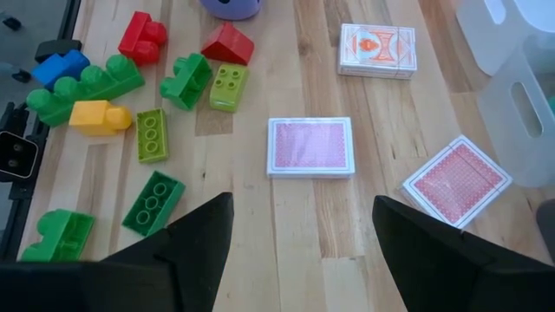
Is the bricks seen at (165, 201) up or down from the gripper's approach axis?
down
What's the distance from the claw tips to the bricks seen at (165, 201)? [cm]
22.6 cm
